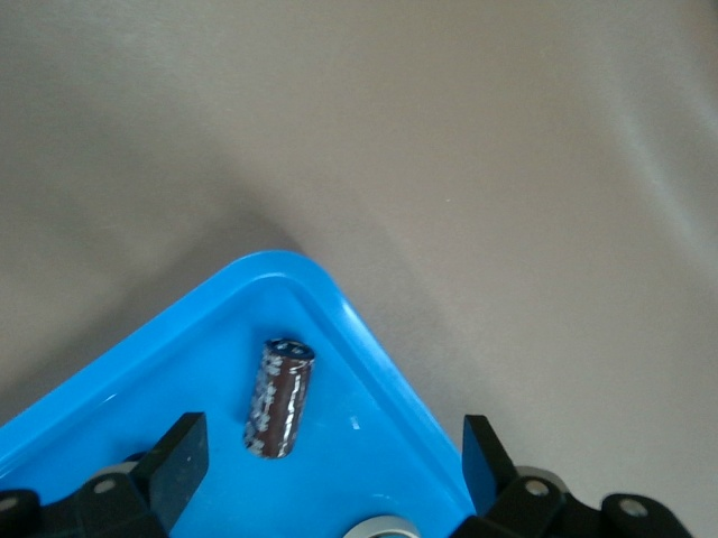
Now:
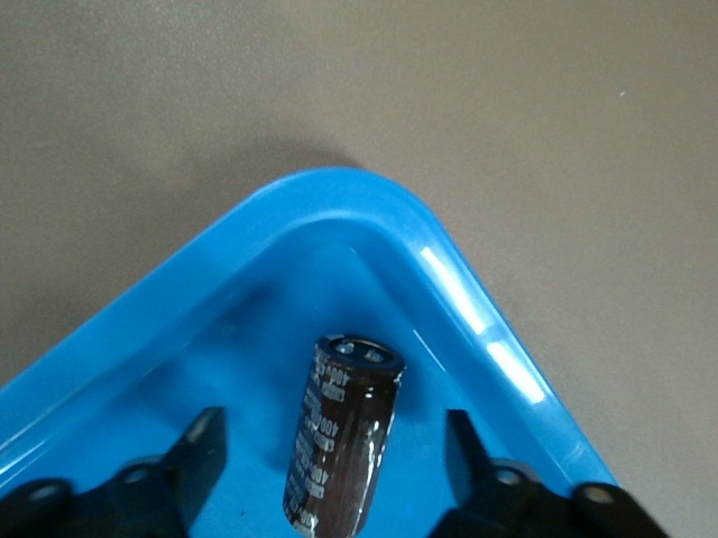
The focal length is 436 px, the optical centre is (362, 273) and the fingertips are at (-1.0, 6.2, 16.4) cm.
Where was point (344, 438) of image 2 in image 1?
[279, 396]
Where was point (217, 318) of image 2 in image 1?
[200, 333]
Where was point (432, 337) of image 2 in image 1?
[335, 343]
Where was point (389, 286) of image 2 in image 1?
[310, 313]
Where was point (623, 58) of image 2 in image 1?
[446, 180]
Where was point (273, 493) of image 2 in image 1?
[236, 434]
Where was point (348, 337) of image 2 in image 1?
[283, 340]
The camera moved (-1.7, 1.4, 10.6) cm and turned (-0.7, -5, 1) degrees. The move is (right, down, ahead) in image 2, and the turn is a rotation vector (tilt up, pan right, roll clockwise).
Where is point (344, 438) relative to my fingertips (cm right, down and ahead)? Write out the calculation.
Match in image 1: (279, 396)
Lens distortion: small
Corrected for the turn = (279, 396) rotated by (0.7, 5, -1) degrees = (320, 390)
Disparity in y = 390 − 438 = -48 px
Pixels from centre = 390 − 273 = 117 px
Depth = (focal length × move down − pixels from centre × move ahead) / disparity = (436 × 1.4 − 117 × 10.6) / (-48) = (610.4 − 1240.2) / (-48) = -629.8 / (-48) = 13.1 cm
Right of the camera = (x − centre x) × depth / focal length = (344 − 362) × 13.1 / 436 = -0.5 cm
Down from the camera = (y − centre y) × depth / focal length = (438 − 273) × 13.1 / 436 = 5.0 cm
From the fingertips = (right, down, depth) − fingertips = (-0.5, 5.0, 13.1) − (-1.0, 6.2, 16.4) = (0.5, -1.2, -3.3) cm
Between the fingers? maybe
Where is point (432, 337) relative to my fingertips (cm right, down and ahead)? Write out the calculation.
Match in image 1: (335, 343)
Lens distortion: small
Corrected for the turn = (335, 343) rotated by (0.7, 5, -1) degrees = (374, 338)
Disparity in x = 374 − 432 = -58 px
Pixels from centre = 374 − 362 = 12 px
Depth = (focal length × move right − pixels from centre × move ahead) / disparity = (436 × (-1.7) − 12 × 10.6) / (-58) = (-741.2 − 127.2) / (-58) = -868.4 / (-58) = 15.0 cm
Right of the camera = (x − centre x) × depth / focal length = (432 − 362) × 15.0 / 436 = 2.4 cm
Down from the camera = (y − centre y) × depth / focal length = (337 − 273) × 15.0 / 436 = 2.2 cm
From the fingertips = (right, down, depth) − fingertips = (2.4, 2.2, 15.0) − (-1.0, 6.2, 16.4) = (3.4, -4.0, -1.4) cm
Between the fingers? no
